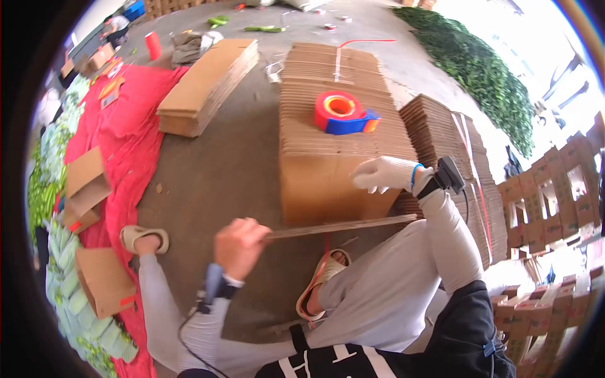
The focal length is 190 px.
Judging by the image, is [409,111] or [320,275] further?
[409,111]

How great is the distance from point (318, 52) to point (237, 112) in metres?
0.471

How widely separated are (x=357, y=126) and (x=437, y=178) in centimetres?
27.2

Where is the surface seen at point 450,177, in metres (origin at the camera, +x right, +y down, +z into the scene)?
(0.232, -0.028, 0.286)

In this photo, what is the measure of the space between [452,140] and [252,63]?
43.50 inches

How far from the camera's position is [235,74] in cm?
78.4

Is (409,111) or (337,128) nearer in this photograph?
(337,128)

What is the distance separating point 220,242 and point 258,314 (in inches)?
17.26

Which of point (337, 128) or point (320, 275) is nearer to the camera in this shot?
point (337, 128)

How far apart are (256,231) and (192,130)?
0.651 m

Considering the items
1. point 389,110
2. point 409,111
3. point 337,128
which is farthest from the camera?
point 409,111

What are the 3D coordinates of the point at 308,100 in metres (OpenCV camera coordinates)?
(-0.033, -0.271, 0.525)

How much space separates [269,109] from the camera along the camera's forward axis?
884 mm

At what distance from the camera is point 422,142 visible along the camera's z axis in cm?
61.3

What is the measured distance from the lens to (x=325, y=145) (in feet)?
1.601

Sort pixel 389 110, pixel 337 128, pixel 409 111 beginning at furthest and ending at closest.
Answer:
pixel 409 111 → pixel 389 110 → pixel 337 128

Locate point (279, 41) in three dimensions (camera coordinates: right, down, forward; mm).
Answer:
(-307, -1158, 1124)

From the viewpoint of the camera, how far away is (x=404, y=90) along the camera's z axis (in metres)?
1.110

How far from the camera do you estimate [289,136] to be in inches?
18.88

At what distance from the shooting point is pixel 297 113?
50.7cm

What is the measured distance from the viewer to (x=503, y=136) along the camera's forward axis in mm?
1210

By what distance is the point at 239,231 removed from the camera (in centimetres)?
30.8

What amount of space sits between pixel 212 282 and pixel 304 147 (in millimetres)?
366
